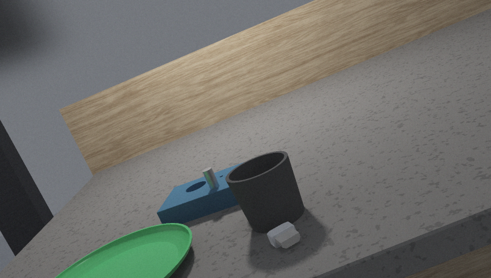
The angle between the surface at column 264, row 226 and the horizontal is 85 degrees.
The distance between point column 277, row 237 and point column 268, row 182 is 5.5 centimeters.
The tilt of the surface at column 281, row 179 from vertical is 5 degrees.
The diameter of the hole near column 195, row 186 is 3.2 centimeters.
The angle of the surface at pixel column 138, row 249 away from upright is 90 degrees.
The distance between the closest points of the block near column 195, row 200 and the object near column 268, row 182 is 2.9 centimeters.
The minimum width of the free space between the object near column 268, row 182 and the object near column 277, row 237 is 1.3 centimeters.
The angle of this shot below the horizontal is 13 degrees.
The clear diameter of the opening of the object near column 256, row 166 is 6.4 centimeters.
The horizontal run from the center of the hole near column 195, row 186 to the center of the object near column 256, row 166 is 17.8 centimeters.
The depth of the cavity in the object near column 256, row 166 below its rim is 5.5 centimeters.
